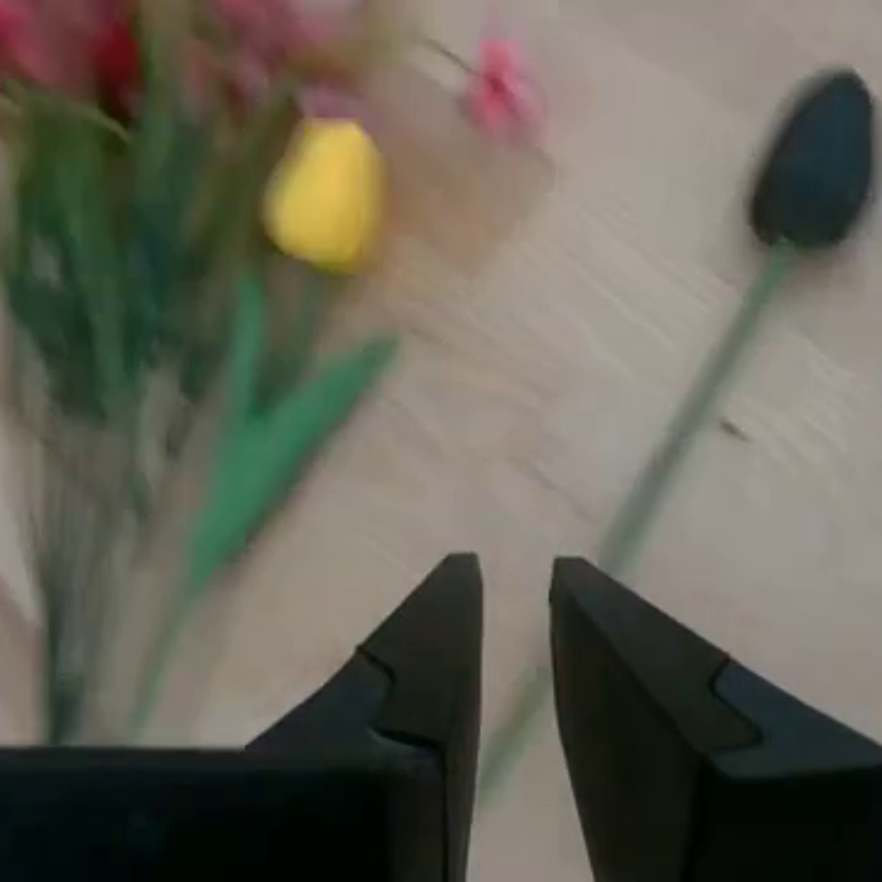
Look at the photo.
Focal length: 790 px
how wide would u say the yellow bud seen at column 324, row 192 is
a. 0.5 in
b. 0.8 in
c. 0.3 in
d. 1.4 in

d

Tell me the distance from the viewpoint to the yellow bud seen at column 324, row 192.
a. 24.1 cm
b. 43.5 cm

a

